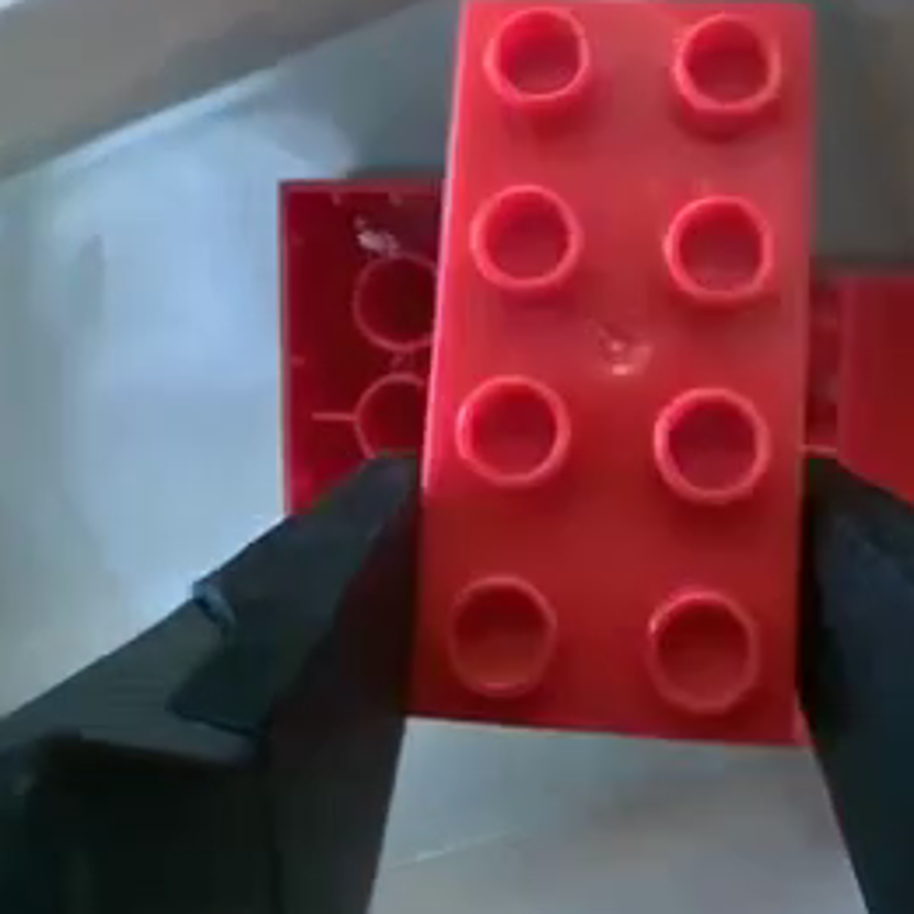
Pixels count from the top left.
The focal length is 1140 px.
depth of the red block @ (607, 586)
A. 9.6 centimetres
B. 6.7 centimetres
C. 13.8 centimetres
A

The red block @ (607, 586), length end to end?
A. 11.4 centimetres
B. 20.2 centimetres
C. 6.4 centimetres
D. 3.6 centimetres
C

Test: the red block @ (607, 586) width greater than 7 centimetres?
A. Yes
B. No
B

